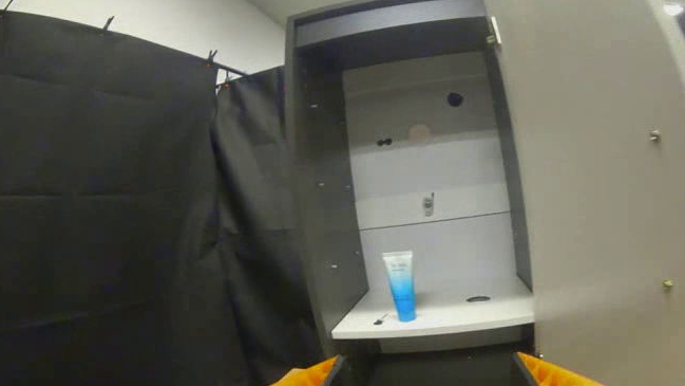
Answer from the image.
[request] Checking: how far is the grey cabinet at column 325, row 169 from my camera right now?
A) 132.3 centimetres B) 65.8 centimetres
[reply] B)
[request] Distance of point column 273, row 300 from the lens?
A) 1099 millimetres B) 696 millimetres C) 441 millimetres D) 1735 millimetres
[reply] A)
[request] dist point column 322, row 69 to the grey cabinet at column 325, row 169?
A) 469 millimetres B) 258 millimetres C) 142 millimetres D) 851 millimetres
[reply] B)
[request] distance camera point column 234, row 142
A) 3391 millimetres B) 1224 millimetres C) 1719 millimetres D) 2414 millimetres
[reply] B)
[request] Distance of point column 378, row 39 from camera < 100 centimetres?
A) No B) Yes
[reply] B)
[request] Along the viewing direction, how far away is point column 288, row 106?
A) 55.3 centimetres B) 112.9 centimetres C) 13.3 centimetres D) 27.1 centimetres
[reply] A)
